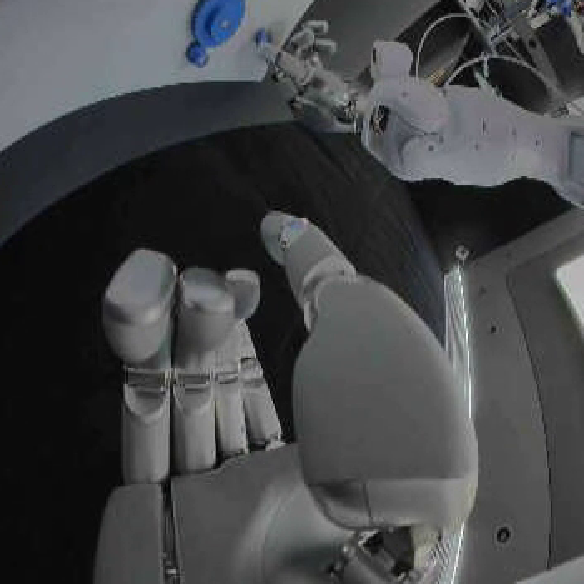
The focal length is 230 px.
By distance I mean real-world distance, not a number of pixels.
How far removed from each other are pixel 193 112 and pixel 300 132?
40.03 inches

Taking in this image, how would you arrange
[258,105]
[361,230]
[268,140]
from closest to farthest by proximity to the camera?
[258,105]
[268,140]
[361,230]

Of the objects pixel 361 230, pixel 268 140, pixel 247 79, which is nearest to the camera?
pixel 247 79

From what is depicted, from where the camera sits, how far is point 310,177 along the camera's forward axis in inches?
43.18

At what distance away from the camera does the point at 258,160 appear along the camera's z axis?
0.89 metres

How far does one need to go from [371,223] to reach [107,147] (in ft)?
4.71

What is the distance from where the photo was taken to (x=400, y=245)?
5.390ft

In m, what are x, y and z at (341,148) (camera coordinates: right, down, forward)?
(0.344, -0.795, 1.420)

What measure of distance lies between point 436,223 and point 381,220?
4.244 ft

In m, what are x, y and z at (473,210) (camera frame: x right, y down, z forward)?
(1.971, -0.752, 1.927)

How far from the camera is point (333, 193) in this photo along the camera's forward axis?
1.20 meters

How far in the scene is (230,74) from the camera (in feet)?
0.86

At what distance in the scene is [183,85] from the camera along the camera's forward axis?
0.748 ft

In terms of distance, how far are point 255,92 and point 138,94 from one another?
228 mm

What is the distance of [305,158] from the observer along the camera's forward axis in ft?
3.64

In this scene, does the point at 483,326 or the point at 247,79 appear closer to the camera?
the point at 247,79

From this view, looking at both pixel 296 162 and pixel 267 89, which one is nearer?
pixel 267 89

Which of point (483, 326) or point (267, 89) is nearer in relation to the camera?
point (267, 89)

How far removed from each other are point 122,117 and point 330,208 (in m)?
1.04

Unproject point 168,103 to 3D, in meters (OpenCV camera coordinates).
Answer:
(-0.160, -0.204, 0.233)

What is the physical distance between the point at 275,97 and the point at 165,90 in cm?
26.6

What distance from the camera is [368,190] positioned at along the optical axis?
1506 millimetres

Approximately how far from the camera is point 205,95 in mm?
273
